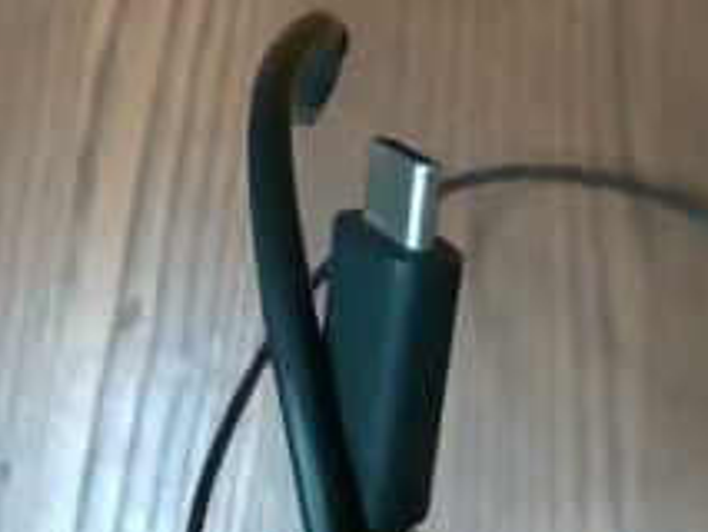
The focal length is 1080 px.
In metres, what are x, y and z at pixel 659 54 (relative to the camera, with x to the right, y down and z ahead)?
(0.097, -0.067, 0.337)

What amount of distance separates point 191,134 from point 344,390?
12.13 inches

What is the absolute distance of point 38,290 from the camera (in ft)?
1.346

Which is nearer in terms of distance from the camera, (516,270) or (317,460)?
(317,460)

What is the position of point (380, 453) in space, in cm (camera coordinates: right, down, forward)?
(0.2, 1.6, 9.5)

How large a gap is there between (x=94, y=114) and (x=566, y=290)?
0.625 ft

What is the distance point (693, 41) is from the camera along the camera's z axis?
1.095 ft

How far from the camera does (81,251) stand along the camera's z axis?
40.6cm

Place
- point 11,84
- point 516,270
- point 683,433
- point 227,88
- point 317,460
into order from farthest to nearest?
point 11,84, point 227,88, point 516,270, point 683,433, point 317,460

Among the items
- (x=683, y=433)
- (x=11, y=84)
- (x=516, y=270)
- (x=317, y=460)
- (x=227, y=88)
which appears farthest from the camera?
(x=11, y=84)

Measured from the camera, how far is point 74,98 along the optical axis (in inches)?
16.30

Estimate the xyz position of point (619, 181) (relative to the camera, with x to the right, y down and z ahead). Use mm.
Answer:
(83, -27, 337)

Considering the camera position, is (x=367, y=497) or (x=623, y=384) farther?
(x=623, y=384)

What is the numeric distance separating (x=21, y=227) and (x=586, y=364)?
0.721 ft

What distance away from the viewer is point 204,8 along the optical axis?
1.305 ft

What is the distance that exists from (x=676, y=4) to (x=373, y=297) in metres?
0.276

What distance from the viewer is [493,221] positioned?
1.151 feet

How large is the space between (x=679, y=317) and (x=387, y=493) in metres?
0.252

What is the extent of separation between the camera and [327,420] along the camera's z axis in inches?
3.69

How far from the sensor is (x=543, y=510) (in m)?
0.336

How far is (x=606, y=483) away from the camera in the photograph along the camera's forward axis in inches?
13.01

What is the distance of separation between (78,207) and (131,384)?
0.070 m

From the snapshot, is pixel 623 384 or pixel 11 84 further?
pixel 11 84
